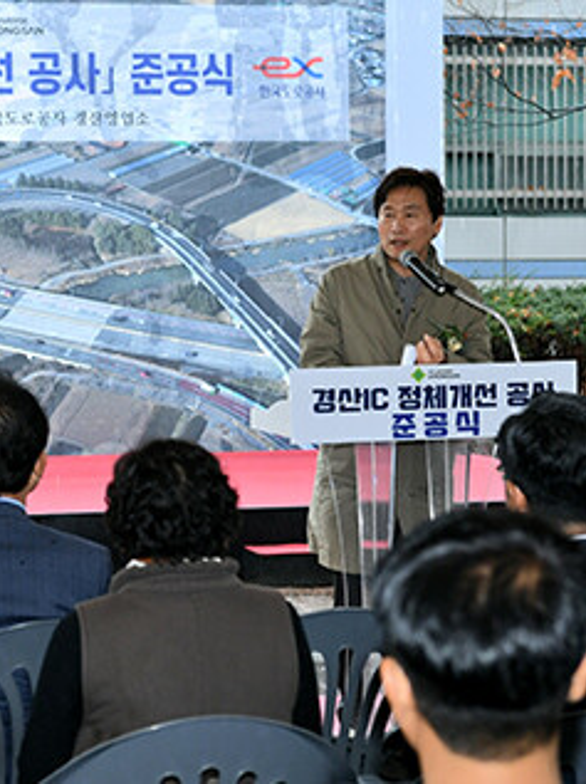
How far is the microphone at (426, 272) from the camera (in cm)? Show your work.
Edge pixels: (400, 255), (451, 295)
Real span across the line of sight ≈ 17.1 cm
Span in the image = √((451 − 400)² + (295 − 255)²) = 65 px
Focal length ≈ 1600 px
Distance = focal length × real span / span in the image = 1600 × 17.1 / 65 = 420.9 cm
